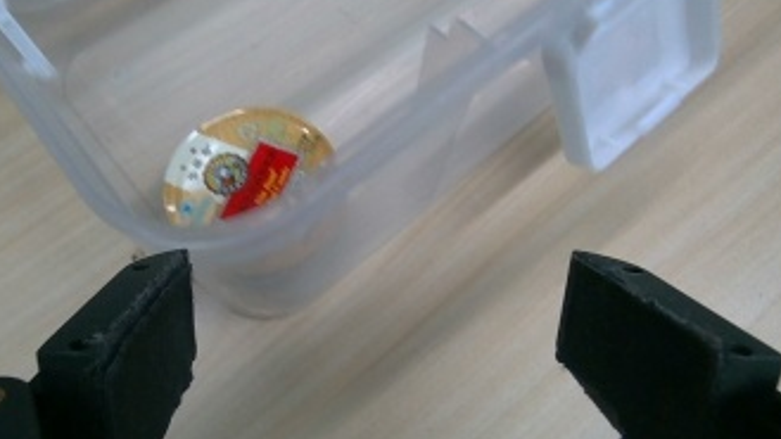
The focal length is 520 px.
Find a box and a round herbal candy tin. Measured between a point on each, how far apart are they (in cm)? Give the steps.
Box: pixel (418, 53), depth ≈ 25.1 cm
Round herbal candy tin: pixel (252, 150), depth ≈ 20.5 cm
Offset across the image ≈ 9.3 cm
Depth offset = 25.1 − 20.5 = 4.6 cm
Straight-line distance = √(offset across the image² + depth offset²) = √(9.3² + 4.6²) = 10.4 cm
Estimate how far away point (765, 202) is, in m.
0.221
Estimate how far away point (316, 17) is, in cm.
25.9
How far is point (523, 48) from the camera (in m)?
0.250
